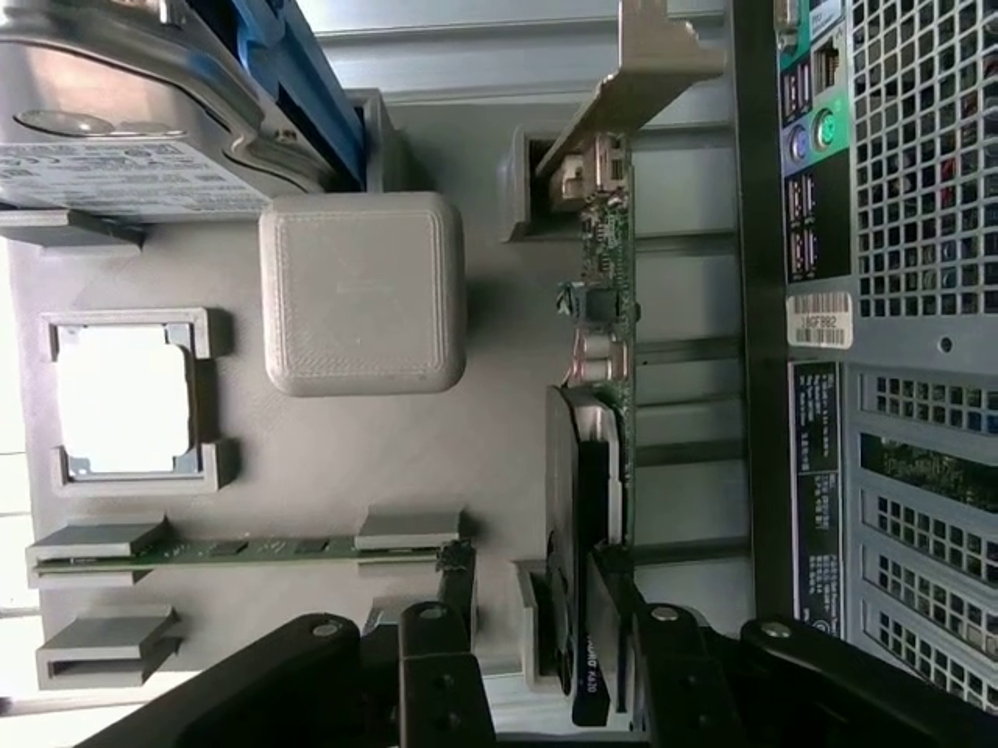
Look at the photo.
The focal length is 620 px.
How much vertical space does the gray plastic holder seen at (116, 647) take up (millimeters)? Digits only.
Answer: 23
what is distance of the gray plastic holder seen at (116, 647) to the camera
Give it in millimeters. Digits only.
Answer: 207
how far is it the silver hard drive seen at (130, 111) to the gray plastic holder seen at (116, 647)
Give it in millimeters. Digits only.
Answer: 182
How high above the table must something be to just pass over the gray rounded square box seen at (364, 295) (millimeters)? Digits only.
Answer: 142
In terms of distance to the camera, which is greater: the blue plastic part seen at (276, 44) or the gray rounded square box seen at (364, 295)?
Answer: blue plastic part
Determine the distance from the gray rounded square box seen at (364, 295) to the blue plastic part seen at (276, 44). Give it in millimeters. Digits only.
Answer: 55
